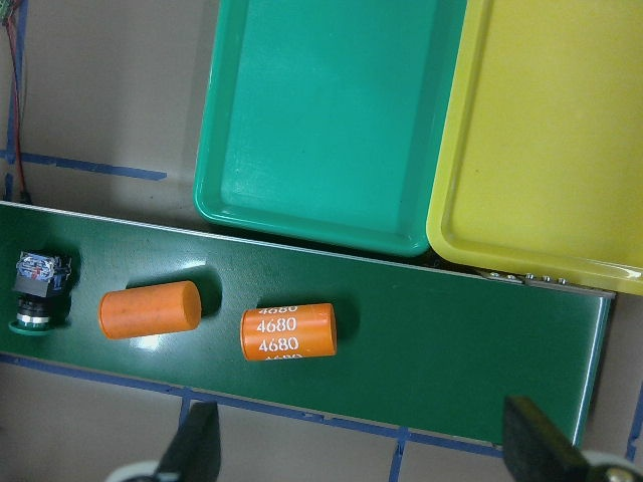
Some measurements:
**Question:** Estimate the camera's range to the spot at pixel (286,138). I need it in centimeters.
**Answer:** About 49.4 cm from the camera.

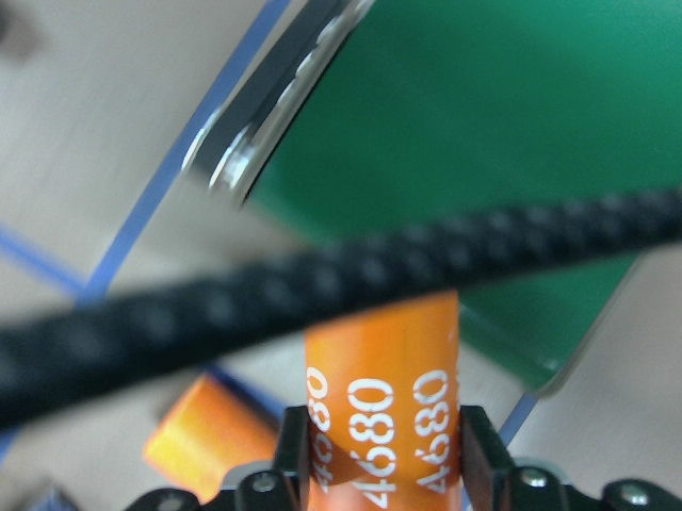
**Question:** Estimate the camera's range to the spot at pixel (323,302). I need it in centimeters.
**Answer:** About 12.9 cm from the camera.

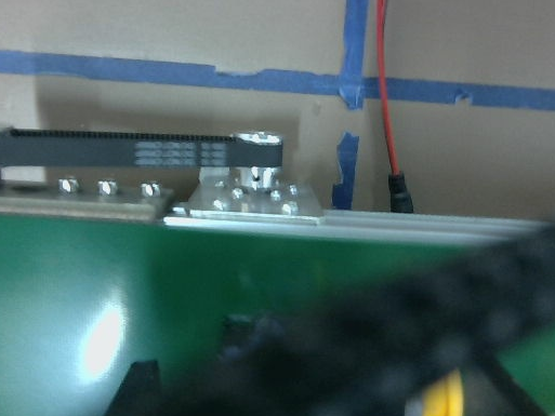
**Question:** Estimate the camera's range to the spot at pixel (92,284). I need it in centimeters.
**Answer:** About 17.7 cm from the camera.

